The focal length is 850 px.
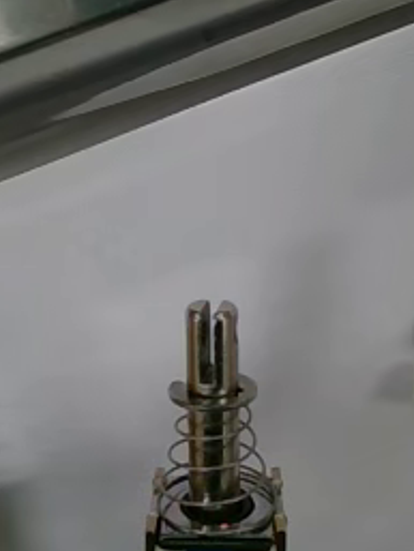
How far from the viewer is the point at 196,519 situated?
9.9 centimetres

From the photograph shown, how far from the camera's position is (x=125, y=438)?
0.420ft

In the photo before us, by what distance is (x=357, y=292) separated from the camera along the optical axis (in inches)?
4.82

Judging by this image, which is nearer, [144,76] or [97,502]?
[144,76]

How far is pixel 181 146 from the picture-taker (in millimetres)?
114

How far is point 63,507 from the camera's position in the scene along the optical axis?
131 millimetres

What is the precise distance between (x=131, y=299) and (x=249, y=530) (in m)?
0.04

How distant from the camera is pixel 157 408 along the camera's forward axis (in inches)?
4.98

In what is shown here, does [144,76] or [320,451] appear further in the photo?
[320,451]

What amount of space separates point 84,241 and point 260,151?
1.08 inches

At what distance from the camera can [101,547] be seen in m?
0.13

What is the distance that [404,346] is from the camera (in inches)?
4.94

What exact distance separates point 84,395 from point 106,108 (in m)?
0.04

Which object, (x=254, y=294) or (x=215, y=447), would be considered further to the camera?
(x=254, y=294)

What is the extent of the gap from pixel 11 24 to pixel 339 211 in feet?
0.18

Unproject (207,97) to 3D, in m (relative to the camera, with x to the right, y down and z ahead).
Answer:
(0.000, -0.024, 0.112)

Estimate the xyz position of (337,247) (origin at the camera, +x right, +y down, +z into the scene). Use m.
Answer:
(0.019, -0.004, 0.120)

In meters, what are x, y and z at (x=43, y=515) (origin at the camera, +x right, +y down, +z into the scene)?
(-0.025, 0.036, 0.131)

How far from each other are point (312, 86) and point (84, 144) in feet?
0.10

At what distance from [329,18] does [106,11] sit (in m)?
0.03

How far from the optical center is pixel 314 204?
0.12 meters
